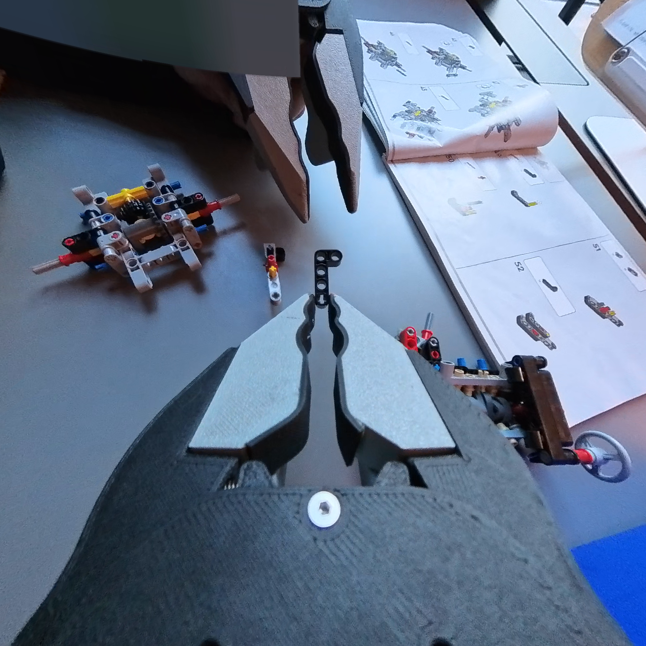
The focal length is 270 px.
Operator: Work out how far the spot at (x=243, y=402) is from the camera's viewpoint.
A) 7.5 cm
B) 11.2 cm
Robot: A
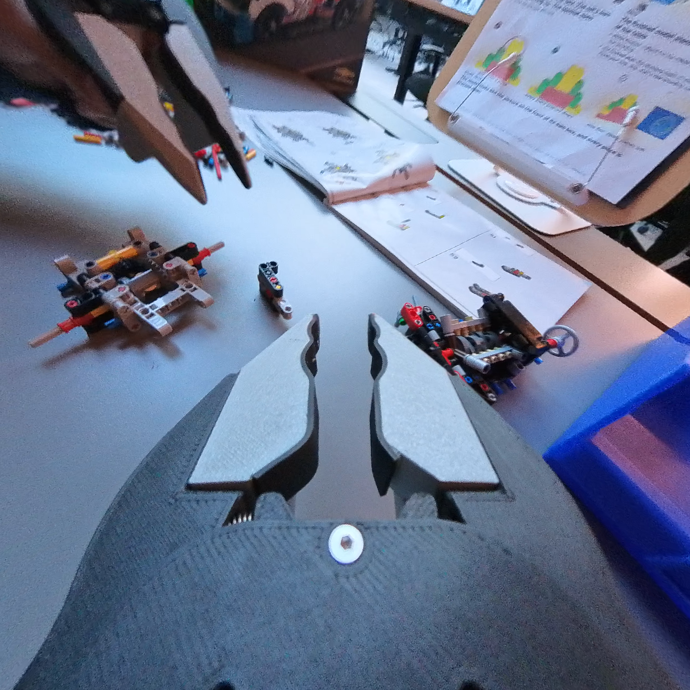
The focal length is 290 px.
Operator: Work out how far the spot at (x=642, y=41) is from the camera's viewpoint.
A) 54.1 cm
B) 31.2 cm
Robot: B
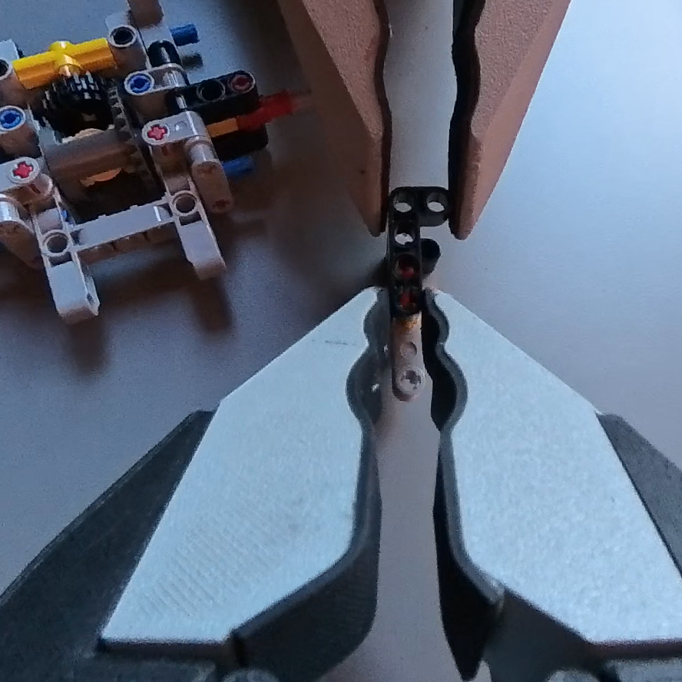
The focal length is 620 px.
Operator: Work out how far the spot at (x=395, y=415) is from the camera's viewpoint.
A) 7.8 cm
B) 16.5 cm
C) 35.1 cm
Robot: B
